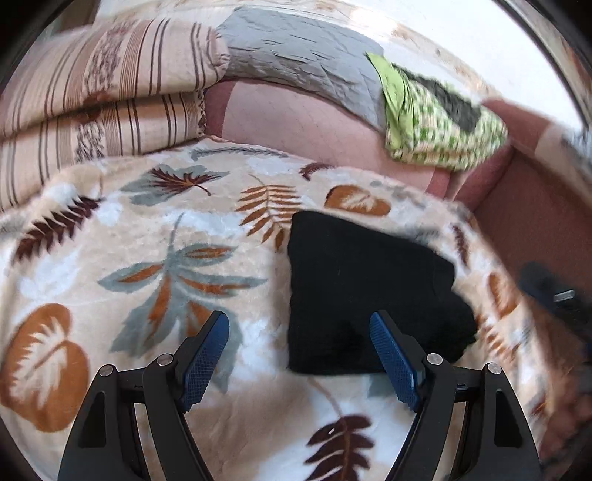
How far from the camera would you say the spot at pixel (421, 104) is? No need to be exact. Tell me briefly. Around 48 cm.
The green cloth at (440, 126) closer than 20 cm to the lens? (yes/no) no
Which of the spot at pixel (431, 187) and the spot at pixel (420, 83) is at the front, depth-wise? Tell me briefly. The closer one is the spot at pixel (420, 83).
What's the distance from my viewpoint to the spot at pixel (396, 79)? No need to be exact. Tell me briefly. Depth: 48 cm.
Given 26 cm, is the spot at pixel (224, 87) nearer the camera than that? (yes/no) no
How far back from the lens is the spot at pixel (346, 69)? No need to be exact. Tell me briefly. Maybe 48 cm.
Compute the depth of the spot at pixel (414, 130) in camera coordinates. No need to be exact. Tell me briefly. It's roughly 52 cm from the lens.
